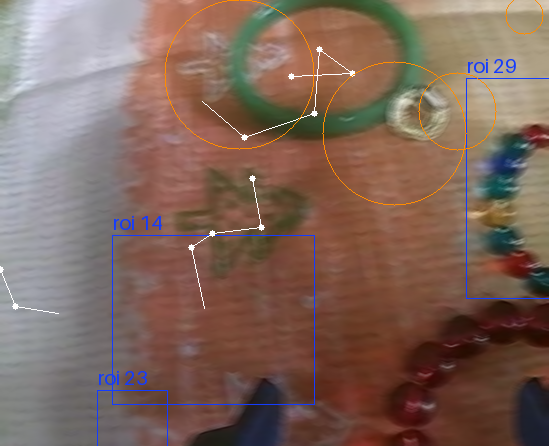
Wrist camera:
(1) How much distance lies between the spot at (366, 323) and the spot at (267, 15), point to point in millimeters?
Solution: 133
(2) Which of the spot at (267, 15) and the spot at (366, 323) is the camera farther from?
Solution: spot at (267, 15)
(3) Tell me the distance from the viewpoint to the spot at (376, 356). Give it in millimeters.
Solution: 136
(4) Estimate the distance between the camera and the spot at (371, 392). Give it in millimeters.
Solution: 132
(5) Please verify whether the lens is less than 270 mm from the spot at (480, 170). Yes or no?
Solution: Yes
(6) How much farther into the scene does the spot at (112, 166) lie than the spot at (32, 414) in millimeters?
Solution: 32
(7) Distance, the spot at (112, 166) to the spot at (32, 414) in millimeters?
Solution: 90
